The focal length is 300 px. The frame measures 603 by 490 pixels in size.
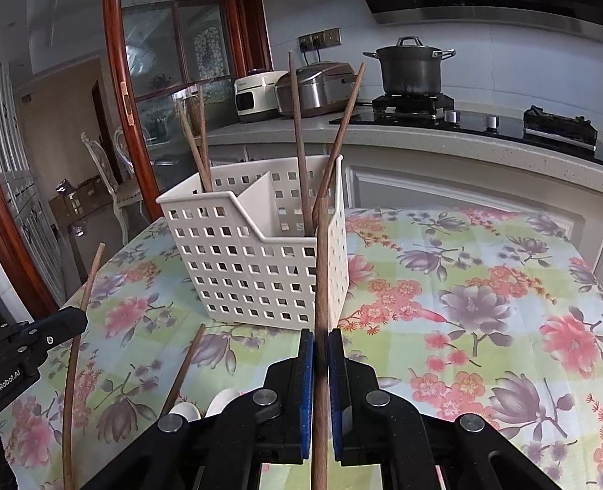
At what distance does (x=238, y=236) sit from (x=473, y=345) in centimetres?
22.6

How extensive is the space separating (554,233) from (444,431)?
47.3cm

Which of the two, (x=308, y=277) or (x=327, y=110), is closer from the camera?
(x=308, y=277)

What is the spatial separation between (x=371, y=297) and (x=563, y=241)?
0.335 m

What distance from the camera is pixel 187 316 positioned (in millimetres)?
330

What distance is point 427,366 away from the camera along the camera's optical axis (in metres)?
0.223

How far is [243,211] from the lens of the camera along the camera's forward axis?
0.218 metres

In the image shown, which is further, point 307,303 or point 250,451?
point 307,303

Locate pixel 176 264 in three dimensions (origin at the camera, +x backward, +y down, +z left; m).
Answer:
(-0.445, 0.028, 0.197)

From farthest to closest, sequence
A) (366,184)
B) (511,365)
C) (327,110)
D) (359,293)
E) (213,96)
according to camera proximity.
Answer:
(213,96), (327,110), (366,184), (359,293), (511,365)

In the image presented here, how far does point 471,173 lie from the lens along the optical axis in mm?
561

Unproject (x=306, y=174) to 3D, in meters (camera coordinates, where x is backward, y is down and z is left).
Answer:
(-0.250, -0.059, -0.004)

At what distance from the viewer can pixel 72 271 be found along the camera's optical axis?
7.442 ft

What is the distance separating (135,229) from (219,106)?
5.987 ft

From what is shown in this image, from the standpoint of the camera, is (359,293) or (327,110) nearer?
(359,293)

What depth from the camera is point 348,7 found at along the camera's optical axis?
1.036 meters

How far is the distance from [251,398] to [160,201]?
212 millimetres

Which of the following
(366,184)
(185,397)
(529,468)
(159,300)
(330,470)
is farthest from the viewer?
(366,184)

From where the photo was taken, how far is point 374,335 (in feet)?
0.871

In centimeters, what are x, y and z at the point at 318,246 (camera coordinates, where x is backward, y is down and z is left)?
(-16.8, 0.1, -0.9)

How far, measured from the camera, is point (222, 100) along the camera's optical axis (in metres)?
1.534

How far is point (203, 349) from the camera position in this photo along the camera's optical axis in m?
0.282

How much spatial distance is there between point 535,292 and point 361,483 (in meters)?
0.276
